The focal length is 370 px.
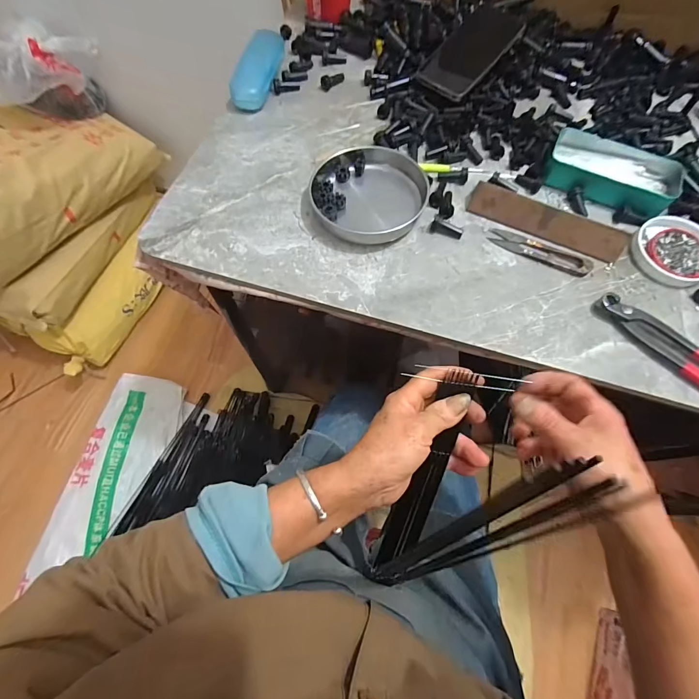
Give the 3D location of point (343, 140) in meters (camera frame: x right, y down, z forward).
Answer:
(-0.008, -0.295, 0.518)

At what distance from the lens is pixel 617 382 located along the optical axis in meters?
0.381

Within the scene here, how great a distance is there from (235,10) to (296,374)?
89.4cm

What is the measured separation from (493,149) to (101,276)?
1.104 meters

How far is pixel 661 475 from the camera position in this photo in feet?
3.728

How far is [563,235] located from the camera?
0.438 meters

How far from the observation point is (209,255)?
16.97 inches

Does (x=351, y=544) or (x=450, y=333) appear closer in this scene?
(x=450, y=333)

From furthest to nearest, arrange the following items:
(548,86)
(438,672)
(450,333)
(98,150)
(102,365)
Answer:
(102,365) > (98,150) > (548,86) > (450,333) > (438,672)

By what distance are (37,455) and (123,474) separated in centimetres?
32.8

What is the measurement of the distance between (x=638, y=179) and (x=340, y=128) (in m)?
0.402

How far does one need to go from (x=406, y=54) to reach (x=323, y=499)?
2.077 ft

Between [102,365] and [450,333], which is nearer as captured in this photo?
[450,333]

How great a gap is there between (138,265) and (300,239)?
8.11 inches

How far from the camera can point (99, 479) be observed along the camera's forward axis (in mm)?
1053

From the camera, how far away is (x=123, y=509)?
1035 mm

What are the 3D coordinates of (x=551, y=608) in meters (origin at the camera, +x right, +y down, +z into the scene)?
(0.534, 0.685, 0.973)

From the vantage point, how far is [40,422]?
120.3 centimetres

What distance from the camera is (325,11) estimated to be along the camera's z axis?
615 mm

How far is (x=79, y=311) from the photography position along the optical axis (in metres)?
1.065

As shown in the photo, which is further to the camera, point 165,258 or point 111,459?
point 111,459

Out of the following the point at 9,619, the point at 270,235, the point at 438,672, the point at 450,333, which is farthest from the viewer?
the point at 270,235

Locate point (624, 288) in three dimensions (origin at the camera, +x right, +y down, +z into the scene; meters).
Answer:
(0.319, -0.071, 0.426)
